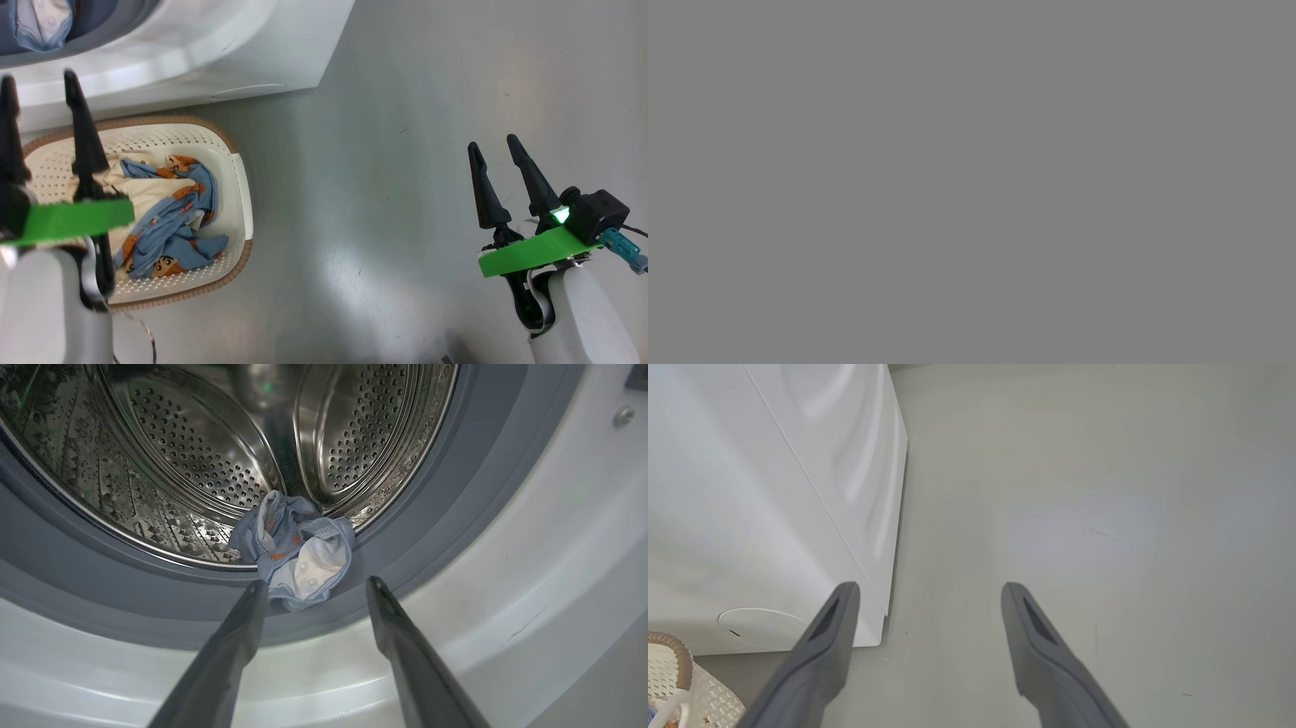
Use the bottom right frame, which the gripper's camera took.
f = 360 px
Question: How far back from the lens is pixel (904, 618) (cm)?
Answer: The depth is 44.3 cm.

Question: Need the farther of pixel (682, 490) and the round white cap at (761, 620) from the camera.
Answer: The round white cap at (761, 620) sits farther back.

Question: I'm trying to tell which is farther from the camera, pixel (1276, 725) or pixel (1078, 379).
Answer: That's pixel (1078, 379).

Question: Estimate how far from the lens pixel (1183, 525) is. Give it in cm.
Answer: 46.9 cm.

